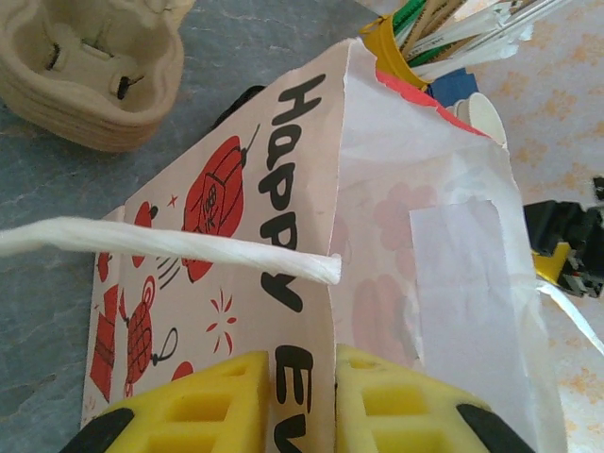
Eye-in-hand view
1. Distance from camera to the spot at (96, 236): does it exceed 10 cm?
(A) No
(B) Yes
A
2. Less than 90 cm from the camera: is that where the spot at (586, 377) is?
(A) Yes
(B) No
A
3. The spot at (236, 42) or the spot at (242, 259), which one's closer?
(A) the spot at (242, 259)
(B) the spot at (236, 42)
A
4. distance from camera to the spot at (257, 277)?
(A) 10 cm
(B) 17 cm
A
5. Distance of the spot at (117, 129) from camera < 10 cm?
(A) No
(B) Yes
A
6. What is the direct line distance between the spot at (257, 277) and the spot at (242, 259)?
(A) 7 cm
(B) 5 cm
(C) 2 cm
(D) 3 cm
D
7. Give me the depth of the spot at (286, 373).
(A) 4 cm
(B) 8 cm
B
